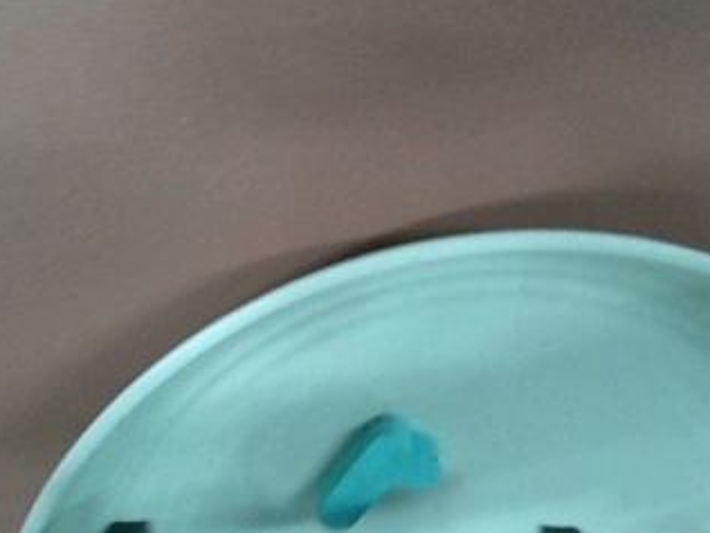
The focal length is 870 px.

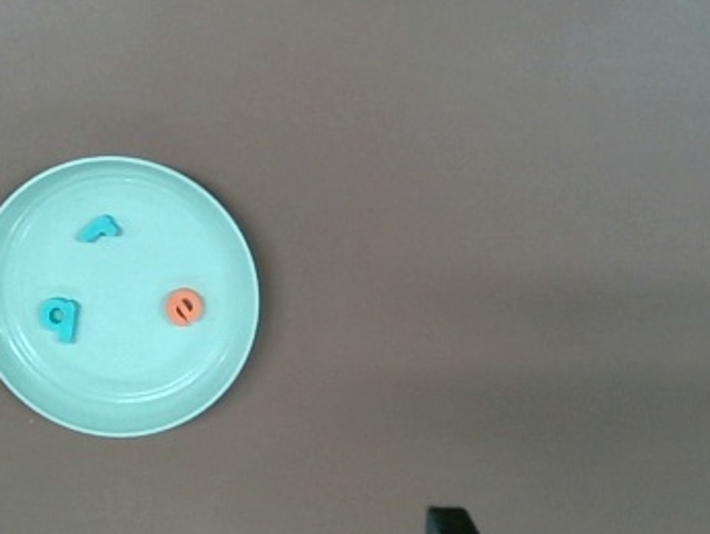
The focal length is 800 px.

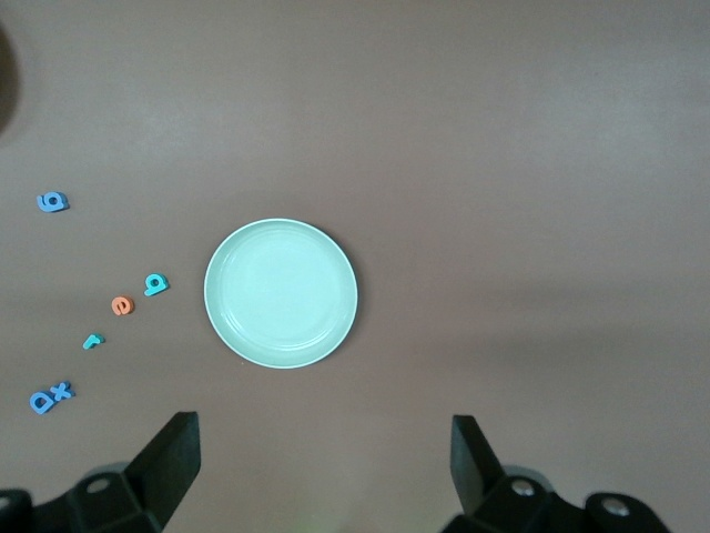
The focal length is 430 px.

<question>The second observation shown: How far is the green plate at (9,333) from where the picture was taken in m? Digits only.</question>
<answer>0.540</answer>
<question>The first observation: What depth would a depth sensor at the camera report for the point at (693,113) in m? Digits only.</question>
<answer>0.165</answer>
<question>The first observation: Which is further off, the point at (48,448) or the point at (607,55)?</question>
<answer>point at (48,448)</answer>
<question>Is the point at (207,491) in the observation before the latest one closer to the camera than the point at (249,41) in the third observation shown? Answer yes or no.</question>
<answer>No.</answer>
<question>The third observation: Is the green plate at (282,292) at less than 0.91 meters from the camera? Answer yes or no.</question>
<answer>Yes.</answer>
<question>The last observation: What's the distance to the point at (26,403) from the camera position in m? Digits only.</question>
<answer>0.623</answer>
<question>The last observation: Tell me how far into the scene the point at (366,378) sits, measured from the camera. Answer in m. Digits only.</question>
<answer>0.601</answer>
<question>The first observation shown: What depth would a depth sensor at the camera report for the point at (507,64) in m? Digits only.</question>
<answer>0.160</answer>
